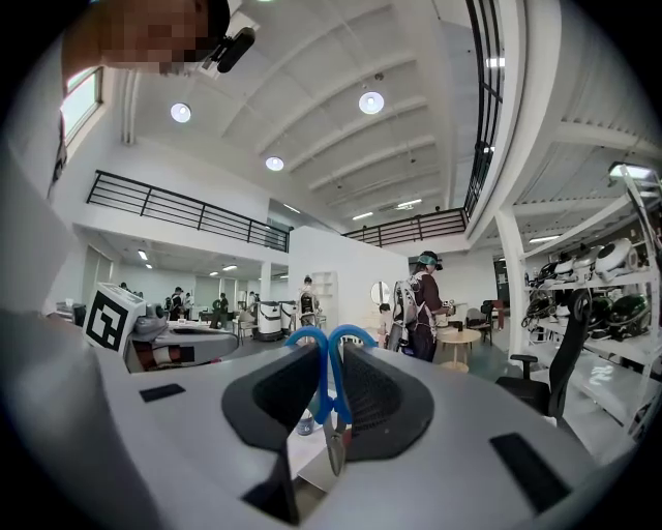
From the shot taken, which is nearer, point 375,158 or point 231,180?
point 231,180

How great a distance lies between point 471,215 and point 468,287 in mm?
2424

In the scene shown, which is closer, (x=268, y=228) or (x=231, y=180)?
(x=231, y=180)

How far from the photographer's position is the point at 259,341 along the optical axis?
12.536 ft

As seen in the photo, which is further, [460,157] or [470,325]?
[460,157]

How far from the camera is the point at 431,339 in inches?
48.93

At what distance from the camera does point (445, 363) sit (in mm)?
1617

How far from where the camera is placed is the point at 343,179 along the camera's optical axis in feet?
21.631

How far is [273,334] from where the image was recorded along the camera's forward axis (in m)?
3.997

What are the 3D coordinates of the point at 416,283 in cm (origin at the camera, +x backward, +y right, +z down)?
(-141.4, 82.2, 16.0)

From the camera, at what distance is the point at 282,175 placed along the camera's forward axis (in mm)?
5985

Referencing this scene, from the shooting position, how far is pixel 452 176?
173.02 inches

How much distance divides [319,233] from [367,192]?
4086 millimetres

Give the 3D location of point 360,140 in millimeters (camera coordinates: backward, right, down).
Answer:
(-4710, 1031, -4569)

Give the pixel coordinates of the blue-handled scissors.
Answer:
[334, 356]

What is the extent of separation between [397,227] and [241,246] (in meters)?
5.220

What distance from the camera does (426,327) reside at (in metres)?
1.271

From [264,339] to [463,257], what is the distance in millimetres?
6921
